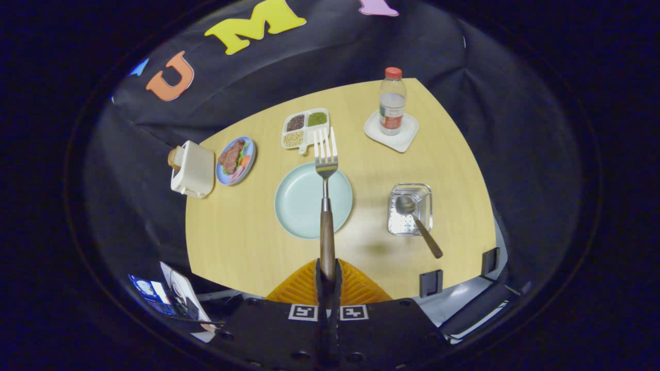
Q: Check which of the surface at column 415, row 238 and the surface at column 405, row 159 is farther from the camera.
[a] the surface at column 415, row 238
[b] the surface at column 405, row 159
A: [b] the surface at column 405, row 159
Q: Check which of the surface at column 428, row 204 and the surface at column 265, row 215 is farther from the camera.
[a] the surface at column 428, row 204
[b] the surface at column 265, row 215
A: [b] the surface at column 265, row 215
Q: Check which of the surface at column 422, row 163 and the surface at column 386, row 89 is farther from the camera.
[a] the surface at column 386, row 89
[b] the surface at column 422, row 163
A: [b] the surface at column 422, row 163
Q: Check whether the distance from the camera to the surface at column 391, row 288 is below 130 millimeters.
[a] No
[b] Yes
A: [a] No
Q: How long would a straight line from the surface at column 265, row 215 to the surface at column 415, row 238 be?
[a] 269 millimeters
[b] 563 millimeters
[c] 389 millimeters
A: [c] 389 millimeters
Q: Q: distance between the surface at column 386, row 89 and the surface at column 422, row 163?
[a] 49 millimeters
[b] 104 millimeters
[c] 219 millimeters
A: [c] 219 millimeters
